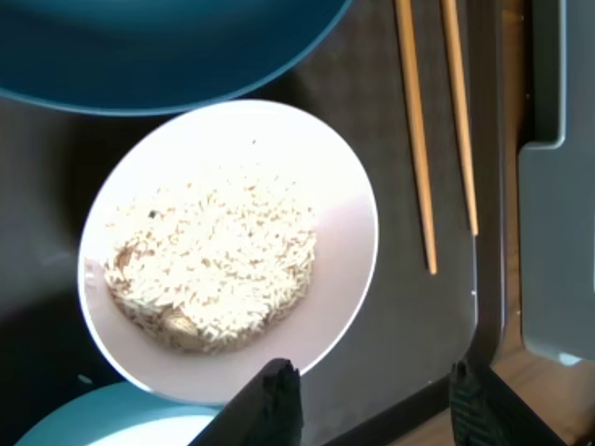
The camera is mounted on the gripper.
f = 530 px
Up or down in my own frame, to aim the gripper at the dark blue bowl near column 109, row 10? up
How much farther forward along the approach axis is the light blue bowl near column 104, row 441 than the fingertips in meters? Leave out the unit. 0.045
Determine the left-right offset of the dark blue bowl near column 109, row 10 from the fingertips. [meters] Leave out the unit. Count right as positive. -0.100
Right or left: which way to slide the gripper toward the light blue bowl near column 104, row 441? left
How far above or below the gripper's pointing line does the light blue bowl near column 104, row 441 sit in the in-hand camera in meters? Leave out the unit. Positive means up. -0.072
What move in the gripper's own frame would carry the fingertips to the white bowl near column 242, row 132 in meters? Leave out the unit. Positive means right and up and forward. -0.050, +0.004, +0.128
